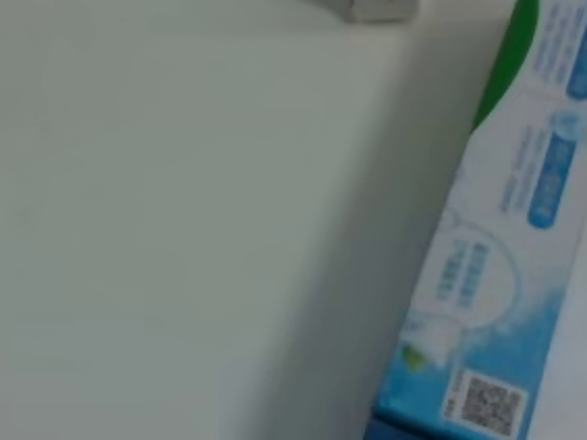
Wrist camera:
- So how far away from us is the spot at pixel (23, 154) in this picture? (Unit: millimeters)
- 458 mm
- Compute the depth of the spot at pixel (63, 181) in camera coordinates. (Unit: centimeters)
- 45 cm
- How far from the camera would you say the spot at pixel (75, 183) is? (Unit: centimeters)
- 45 cm
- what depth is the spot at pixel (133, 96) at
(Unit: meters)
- 0.48 m
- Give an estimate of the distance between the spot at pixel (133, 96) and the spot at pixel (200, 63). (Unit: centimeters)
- 3 cm
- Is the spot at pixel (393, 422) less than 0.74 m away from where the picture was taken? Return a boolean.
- true
